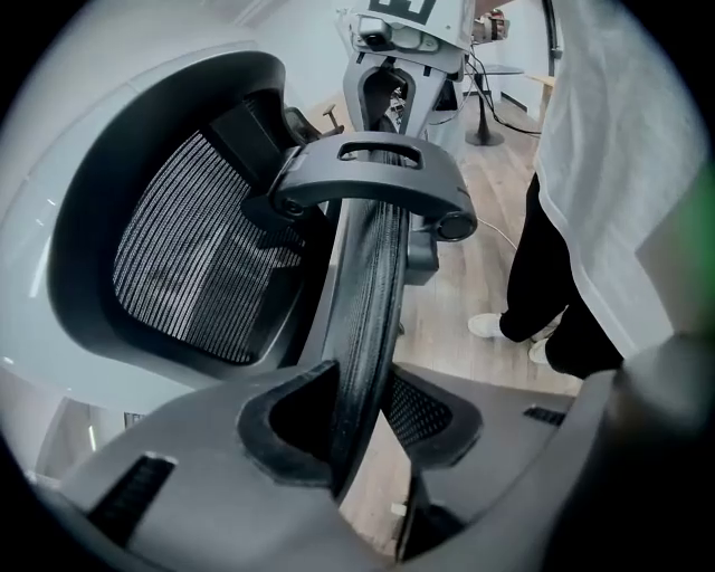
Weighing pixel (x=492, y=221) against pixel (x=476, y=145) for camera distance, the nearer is pixel (x=492, y=221).
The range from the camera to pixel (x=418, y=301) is 85.7 centimeters.
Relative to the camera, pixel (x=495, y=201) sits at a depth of 86.8 centimeters.
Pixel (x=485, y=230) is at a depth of 83.7 centimeters.
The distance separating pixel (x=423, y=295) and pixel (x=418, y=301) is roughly 4.2 centimeters.
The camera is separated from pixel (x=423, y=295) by 85.7 centimeters.
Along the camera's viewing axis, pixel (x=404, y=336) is 81.6 centimeters out.
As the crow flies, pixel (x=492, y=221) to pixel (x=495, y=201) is 19.0 centimeters.
